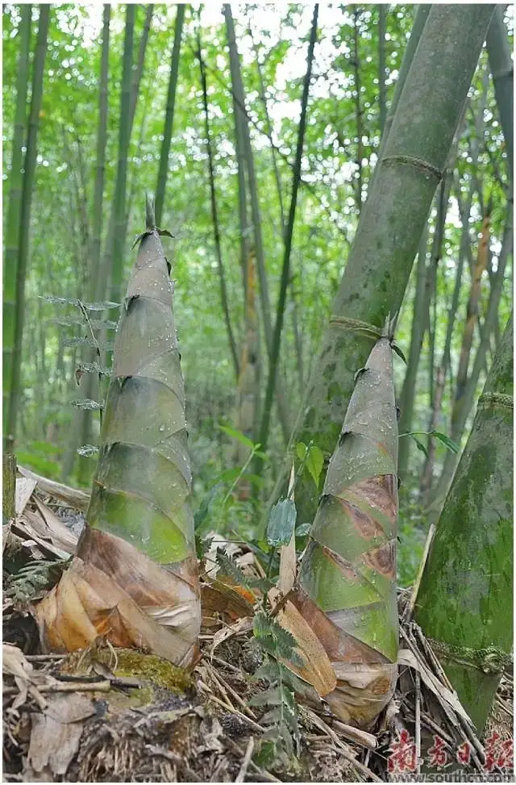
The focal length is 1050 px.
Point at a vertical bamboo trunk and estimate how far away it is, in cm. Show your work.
Position in the image: (393, 219)
Opposite edges: (300, 521), (465, 9)
Apparent span = sqrt((465 - 300)^2 + (521 - 9)^2) = 538 px
True span: about 57.6 cm
Distance from the camera = focal length * true span / apparent span = 1050 * 57.6 / 538 = 112.4 cm
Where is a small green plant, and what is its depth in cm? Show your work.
Position in the image: (276, 692)
Opposite edges: (267, 613), (286, 768)
Apparent span = sqrt((286 - 267)^2 + (768 - 613)^2) = 156 px
True span: about 12.4 cm
Distance from the camera = focal length * true span / apparent span = 1050 * 12.4 / 156 = 83.5 cm
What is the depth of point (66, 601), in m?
0.815
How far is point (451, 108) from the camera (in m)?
1.122
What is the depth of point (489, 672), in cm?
95.1
